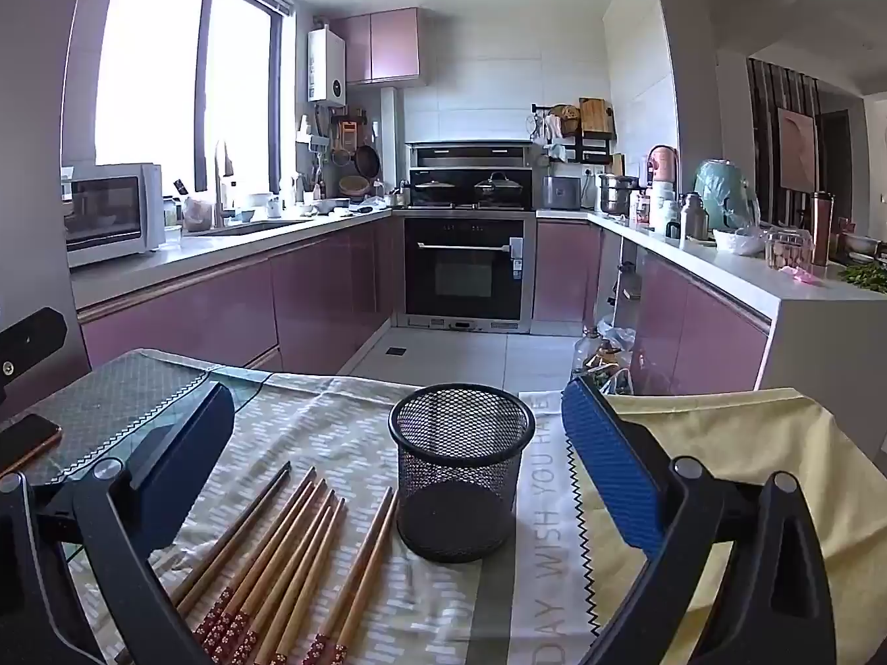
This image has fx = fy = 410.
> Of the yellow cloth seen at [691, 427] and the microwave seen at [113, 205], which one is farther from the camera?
The microwave, it's more distant.
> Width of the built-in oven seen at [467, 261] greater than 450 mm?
Yes
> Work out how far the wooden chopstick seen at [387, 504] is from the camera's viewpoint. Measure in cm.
27.6 cm or so.
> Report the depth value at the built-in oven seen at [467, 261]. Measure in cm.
The built-in oven seen at [467, 261] sits about 252.5 cm away.
